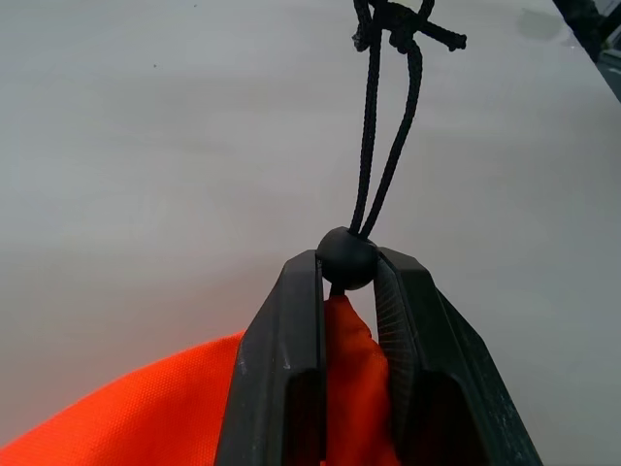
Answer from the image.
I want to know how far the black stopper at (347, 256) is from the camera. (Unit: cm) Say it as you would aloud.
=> Nine centimetres.
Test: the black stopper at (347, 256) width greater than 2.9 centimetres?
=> No.
